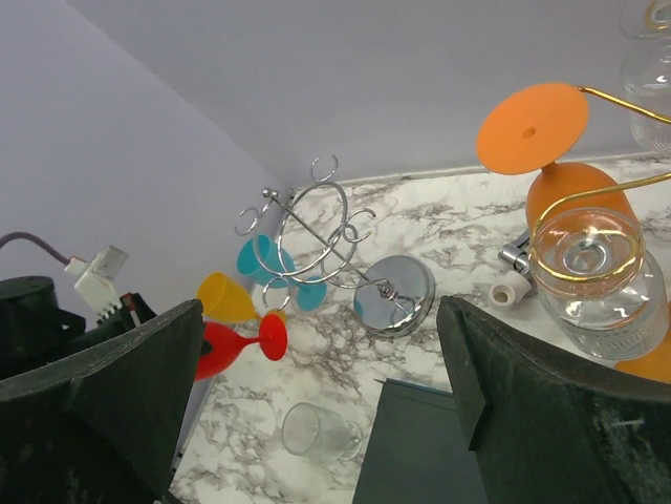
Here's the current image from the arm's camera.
- How far into the scene is the spot at pixel (151,192), counting from the camera?
- Roughly 81.6 cm
- Depth of the spot at pixel (145,27) from the viewer?
- Roughly 70.5 cm
- how far behind the spot at pixel (578,186), depth-wise, is the spot at pixel (192,28)?
- Roughly 36.1 cm
- Quick one: depth of the spot at pixel (452,142)?
- Roughly 71.3 cm
